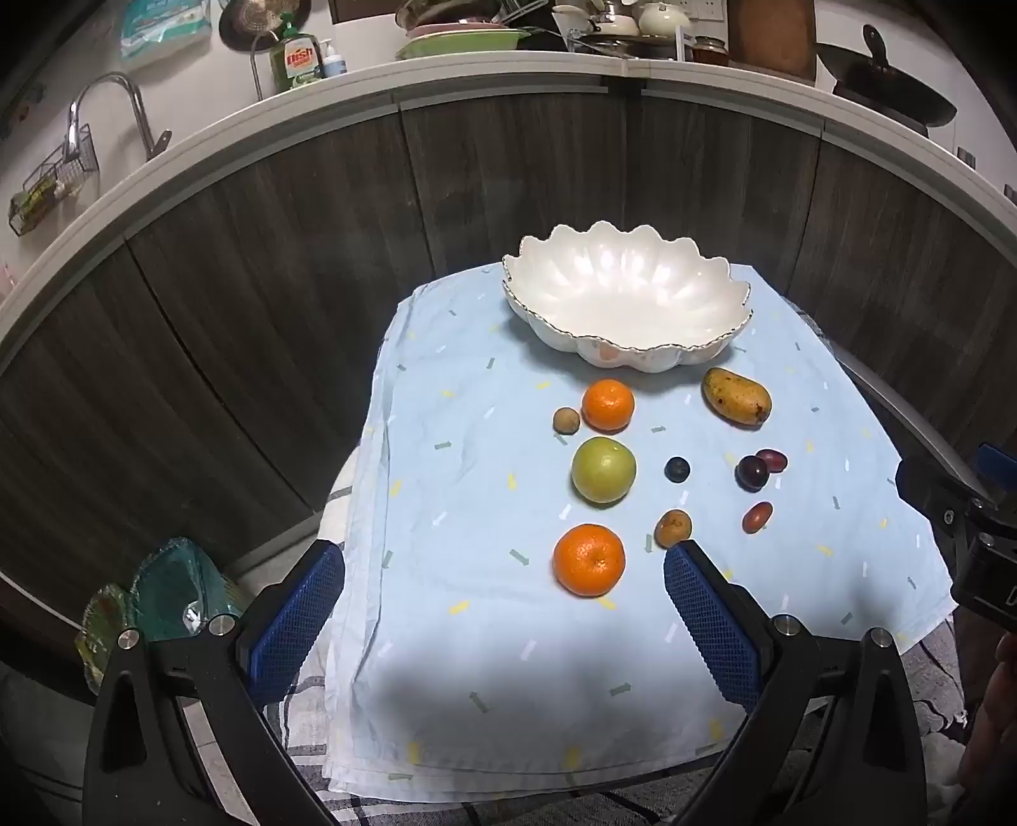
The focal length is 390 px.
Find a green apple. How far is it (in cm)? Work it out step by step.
Location: (602, 462)
Edge pixels: (588, 499), (617, 441)
Span in pixels = √((617 - 588)² + (499 - 441)²) = 65 px
Physical span ≈ 4.6 cm
Distance from the camera = focal length · physical span / span in pixels = 390 · 4.6 / 65 = 27.6 cm
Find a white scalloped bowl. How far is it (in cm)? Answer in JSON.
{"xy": [612, 297], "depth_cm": 45.9}
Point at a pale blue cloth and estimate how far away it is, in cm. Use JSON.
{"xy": [489, 669], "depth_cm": 21.4}
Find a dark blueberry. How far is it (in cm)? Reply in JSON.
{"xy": [675, 469], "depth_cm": 28.9}
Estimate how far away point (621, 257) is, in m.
0.47
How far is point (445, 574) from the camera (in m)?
0.26
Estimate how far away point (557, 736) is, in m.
0.18
